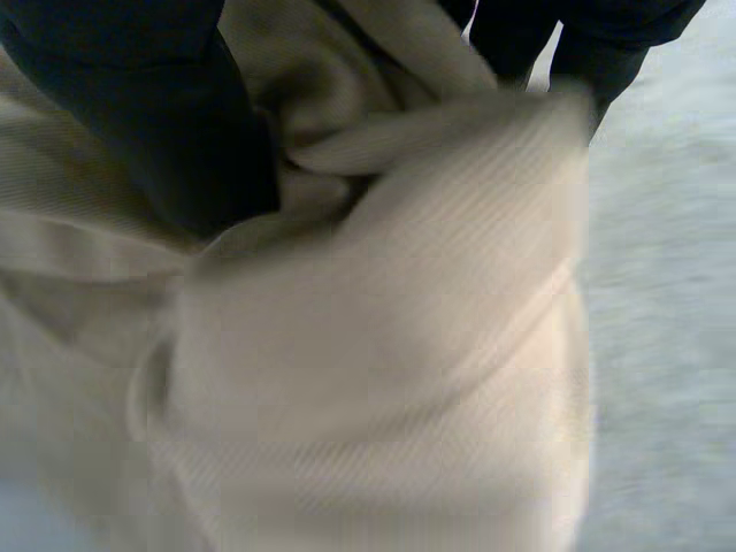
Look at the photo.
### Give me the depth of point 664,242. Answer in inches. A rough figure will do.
Roughly 21 inches.

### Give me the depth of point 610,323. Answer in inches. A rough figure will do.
Roughly 21 inches.

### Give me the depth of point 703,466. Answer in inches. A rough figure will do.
Roughly 19 inches.

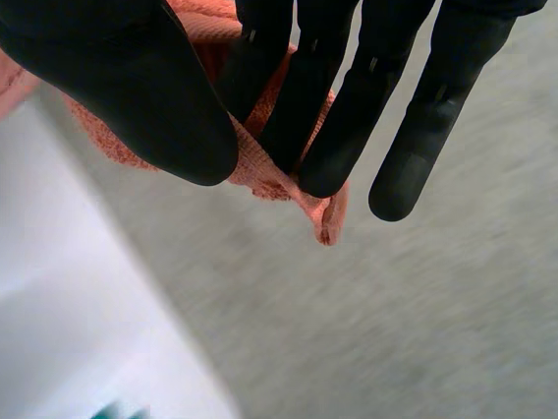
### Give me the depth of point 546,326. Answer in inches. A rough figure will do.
Roughly 22 inches.

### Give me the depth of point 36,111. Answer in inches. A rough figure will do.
Roughly 22 inches.

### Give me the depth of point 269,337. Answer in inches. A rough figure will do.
Roughly 23 inches.

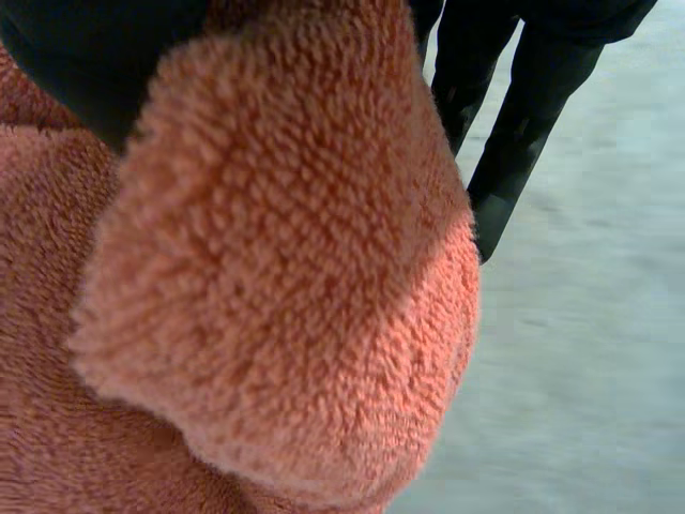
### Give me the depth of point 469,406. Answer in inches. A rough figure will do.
Roughly 20 inches.

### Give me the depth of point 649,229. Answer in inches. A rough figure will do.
Roughly 21 inches.

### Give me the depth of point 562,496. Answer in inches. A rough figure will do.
Roughly 19 inches.

